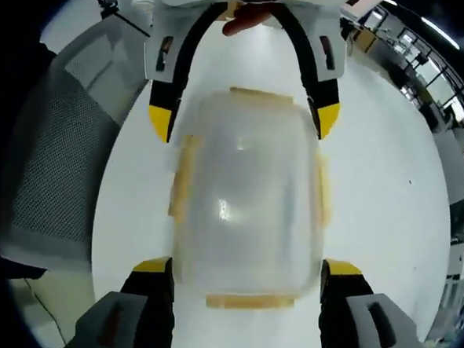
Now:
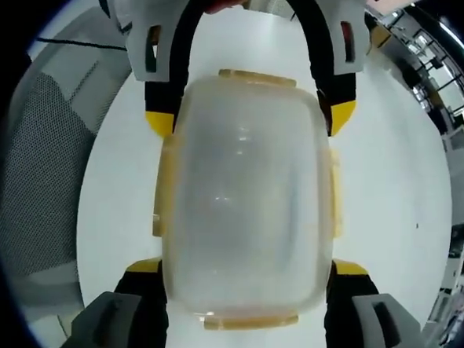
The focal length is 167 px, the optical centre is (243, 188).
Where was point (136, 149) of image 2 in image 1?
hidden
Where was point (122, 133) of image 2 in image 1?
hidden
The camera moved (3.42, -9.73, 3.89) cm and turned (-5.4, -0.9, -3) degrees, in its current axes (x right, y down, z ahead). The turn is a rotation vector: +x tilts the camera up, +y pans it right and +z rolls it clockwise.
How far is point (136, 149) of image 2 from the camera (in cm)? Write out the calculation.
Match in image 1: hidden, so can't triangulate
Depth by eye ≈ 15.9 cm
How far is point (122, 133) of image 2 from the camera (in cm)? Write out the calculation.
Match in image 1: hidden, so can't triangulate
Depth by eye ≈ 16.0 cm
